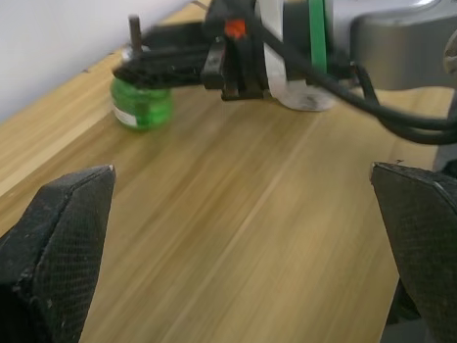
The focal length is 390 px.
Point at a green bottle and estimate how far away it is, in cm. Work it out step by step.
Location: (142, 110)
Endpoints: (113, 101), (171, 113)
Span in the image = √((171 − 113)² + (113 − 101)²) = 59 px
Real span ≈ 4.4 cm
Depth = focal length × real span / span in the image = 390 × 4.4 / 59 = 29.1 cm
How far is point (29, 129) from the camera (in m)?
0.283
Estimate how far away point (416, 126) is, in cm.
18.2
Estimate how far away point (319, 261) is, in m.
0.231
